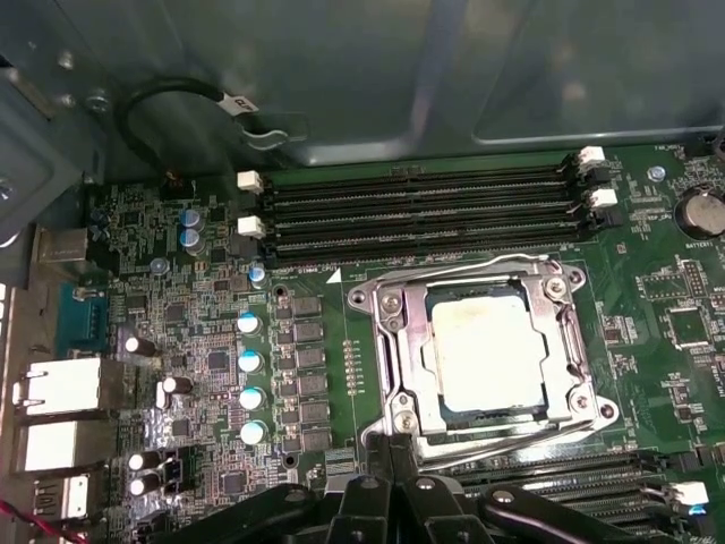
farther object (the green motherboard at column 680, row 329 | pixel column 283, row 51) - The green motherboard at column 680, row 329
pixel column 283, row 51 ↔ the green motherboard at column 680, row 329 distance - 194 mm
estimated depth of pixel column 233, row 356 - 181 mm
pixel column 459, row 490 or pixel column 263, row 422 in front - Pixel column 459, row 490
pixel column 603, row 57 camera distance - 159 mm
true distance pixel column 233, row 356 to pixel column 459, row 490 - 105 mm
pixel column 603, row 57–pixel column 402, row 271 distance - 108 mm
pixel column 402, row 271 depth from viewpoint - 192 mm
